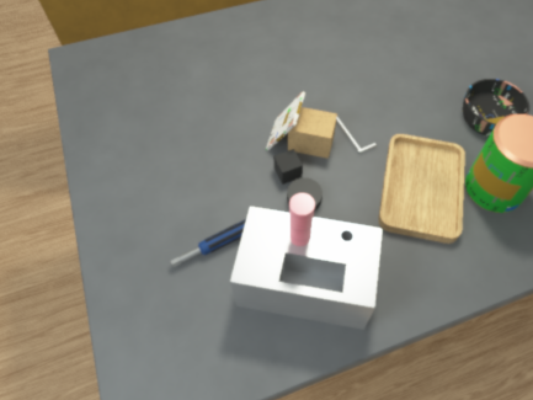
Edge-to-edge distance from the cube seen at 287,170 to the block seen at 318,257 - 8.0 cm
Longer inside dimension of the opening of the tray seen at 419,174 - 13.2 cm
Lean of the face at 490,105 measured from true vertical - 90°
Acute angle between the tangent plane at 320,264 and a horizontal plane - 88°
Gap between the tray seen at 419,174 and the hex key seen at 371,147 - 1.6 cm
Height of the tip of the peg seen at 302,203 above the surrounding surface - 6.8 cm
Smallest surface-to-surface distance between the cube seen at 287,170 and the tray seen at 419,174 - 10.5 cm
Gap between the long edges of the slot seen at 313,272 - 3.1 cm
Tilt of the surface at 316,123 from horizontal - 0°
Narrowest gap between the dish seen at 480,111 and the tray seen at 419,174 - 4.4 cm
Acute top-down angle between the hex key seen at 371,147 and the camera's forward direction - 22°
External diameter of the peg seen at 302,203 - 2.3 cm
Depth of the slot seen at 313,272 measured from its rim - 4.4 cm
